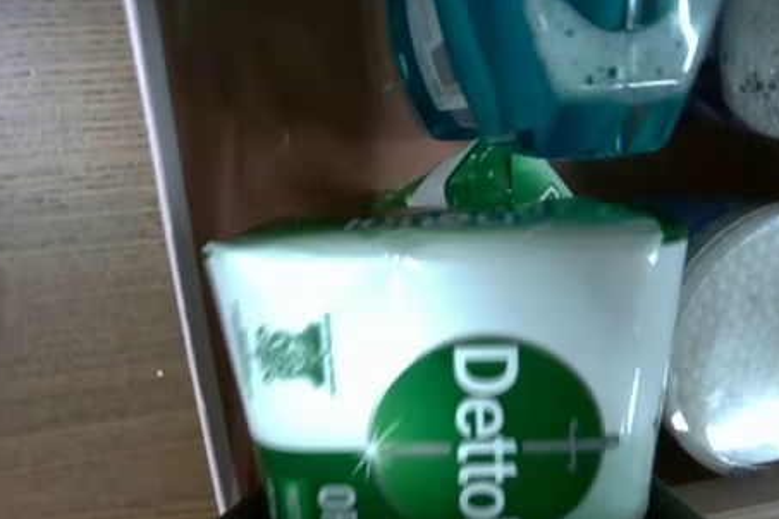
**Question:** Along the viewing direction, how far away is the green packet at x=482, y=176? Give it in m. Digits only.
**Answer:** 0.117

